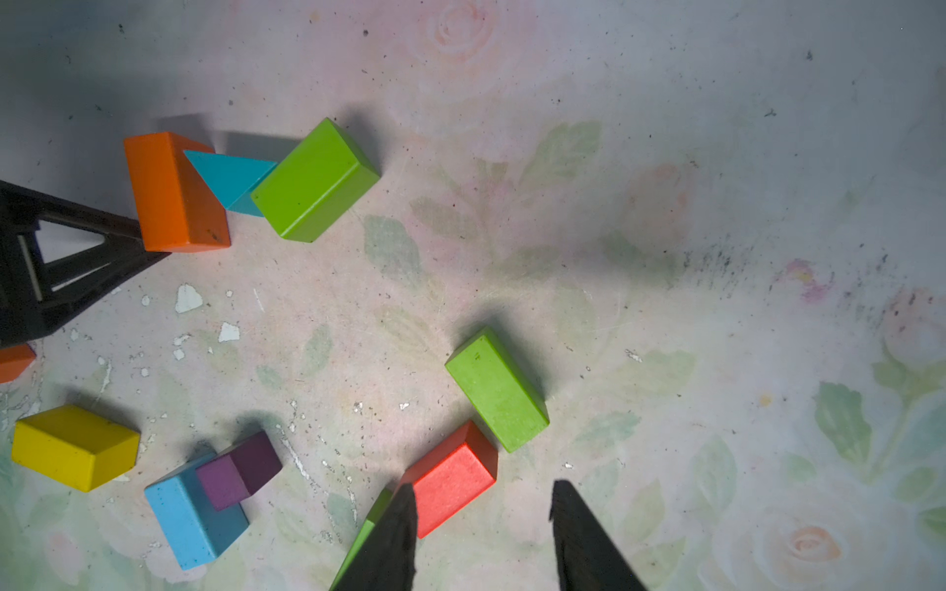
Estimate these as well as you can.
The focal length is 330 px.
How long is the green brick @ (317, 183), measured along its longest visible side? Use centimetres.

It's 6.3 centimetres long.

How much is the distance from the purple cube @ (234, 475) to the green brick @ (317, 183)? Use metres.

The distance is about 0.174 metres.

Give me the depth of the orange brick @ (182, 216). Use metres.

About 0.189 metres.

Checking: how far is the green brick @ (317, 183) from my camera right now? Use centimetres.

Roughly 18.2 centimetres from the viewpoint.

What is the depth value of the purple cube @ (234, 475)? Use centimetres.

Somewhere near 20.6 centimetres.

